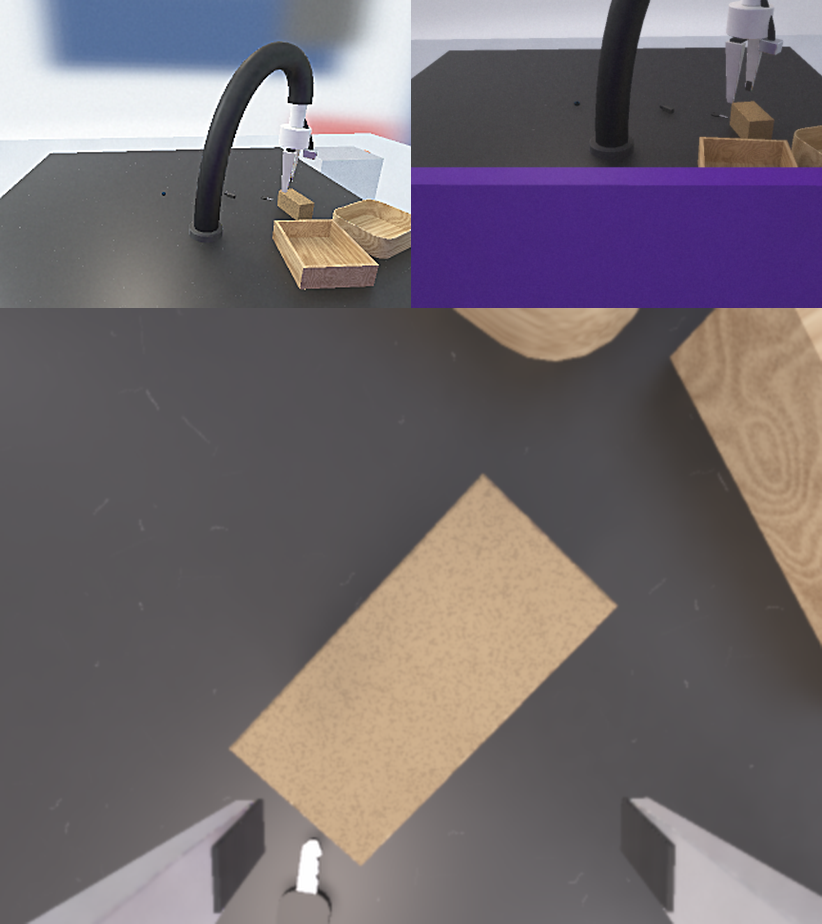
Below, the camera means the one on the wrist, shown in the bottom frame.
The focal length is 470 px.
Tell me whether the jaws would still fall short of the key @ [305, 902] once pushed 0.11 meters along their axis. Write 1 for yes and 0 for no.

0

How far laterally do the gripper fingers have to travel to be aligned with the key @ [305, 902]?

left 2.1 inches

